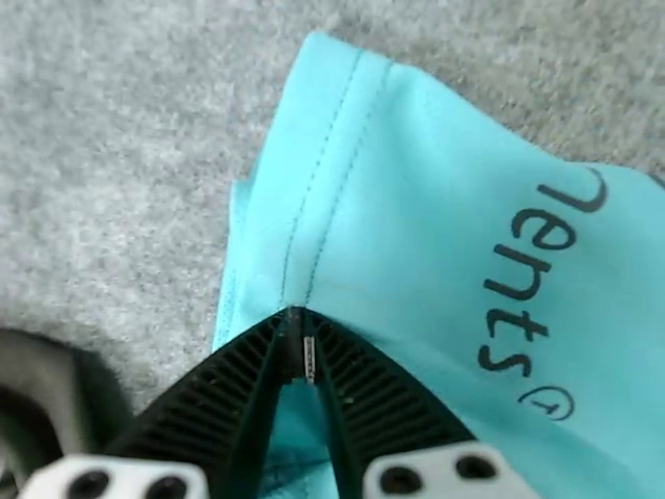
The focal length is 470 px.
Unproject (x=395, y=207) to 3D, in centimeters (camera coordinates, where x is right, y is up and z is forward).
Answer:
(1.8, 0.9, 11.3)

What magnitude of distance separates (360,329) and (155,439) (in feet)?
0.180

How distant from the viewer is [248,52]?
0.109 metres

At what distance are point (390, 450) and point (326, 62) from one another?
0.268 feet

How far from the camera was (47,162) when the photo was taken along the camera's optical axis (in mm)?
115

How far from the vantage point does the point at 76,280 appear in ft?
0.410

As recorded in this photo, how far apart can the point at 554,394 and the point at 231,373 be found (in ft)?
0.272

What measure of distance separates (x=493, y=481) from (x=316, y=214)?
6.6 cm

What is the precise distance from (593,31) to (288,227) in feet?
0.275

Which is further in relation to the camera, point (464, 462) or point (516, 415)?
point (516, 415)

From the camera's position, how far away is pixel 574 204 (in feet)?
0.363

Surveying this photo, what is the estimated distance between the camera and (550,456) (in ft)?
0.412

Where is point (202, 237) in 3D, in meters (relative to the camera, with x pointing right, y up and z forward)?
(-0.030, 0.002, 0.122)

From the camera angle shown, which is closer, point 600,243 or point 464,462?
point 464,462

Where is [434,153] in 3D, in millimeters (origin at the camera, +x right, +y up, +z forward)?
(27, 21, 110)

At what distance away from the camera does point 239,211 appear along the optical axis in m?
0.117

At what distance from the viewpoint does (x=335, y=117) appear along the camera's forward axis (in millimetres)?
109

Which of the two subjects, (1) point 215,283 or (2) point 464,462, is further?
(1) point 215,283

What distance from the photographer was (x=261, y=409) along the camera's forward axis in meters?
0.099

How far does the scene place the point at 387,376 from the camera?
0.098m
